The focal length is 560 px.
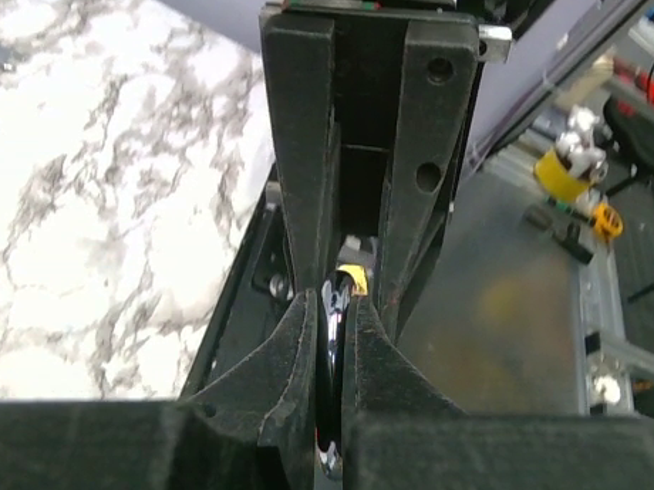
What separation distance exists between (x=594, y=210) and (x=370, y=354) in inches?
38.20

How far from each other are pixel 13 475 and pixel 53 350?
0.532 m

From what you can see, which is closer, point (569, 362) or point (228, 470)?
point (228, 470)

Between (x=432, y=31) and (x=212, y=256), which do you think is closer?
(x=432, y=31)

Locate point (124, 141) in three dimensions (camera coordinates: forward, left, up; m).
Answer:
(0.643, 0.229, 0.118)

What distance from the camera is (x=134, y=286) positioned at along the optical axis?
22.33 inches

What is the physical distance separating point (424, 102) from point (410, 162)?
1.9cm

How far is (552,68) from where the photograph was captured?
74.3 centimetres

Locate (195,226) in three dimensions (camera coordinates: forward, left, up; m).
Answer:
(0.629, 0.145, 0.021)

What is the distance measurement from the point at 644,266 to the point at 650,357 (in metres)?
1.824

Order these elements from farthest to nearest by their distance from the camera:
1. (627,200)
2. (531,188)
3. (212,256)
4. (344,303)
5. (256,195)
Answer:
(627,200)
(531,188)
(256,195)
(212,256)
(344,303)

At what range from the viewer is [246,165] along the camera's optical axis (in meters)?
0.700

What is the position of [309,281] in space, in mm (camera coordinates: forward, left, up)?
(182, 5, -12)

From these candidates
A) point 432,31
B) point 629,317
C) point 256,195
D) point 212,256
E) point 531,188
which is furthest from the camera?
point 629,317

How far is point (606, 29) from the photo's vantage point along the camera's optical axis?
2.212ft

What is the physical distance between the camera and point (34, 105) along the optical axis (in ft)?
2.027

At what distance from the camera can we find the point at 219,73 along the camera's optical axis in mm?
757

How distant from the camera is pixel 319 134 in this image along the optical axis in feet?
0.570

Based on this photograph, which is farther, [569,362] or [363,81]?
[569,362]

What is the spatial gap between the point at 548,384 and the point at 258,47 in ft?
2.082

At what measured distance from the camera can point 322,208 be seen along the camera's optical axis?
17.9 cm

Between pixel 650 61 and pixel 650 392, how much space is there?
482mm

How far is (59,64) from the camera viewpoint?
65.6cm
